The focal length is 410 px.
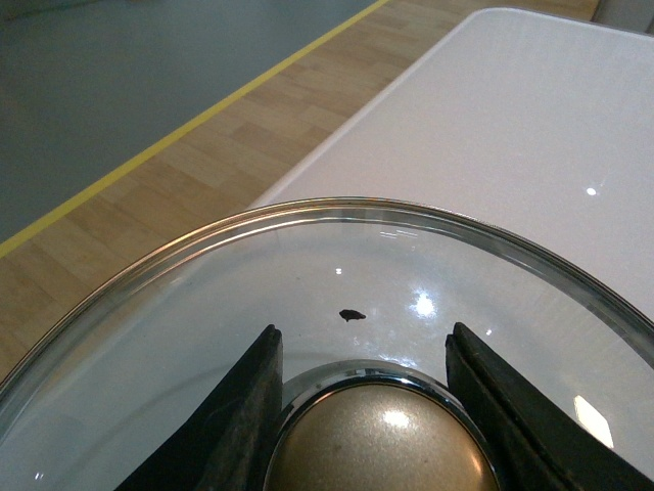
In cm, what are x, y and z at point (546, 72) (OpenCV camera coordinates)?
(21.5, -17.5, 39.3)

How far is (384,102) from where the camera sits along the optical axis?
360 millimetres

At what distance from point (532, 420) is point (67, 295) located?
4.349 ft

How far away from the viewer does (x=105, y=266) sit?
47.73 inches

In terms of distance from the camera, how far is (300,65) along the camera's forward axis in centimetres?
204.2

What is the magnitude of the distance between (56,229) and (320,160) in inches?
52.06

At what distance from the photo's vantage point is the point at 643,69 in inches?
15.39

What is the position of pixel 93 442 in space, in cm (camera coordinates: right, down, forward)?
(-8.6, 7.0, 15.0)

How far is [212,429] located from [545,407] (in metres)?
0.06

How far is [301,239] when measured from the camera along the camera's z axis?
0.19m

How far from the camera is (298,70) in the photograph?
2018 millimetres

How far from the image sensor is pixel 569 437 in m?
0.07

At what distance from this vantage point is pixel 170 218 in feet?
4.42

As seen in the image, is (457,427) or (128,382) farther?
(128,382)

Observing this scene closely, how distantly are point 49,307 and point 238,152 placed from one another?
830mm

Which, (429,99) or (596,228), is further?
(429,99)

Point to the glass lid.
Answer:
(337, 266)

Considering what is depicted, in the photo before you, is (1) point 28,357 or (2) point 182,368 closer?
(1) point 28,357
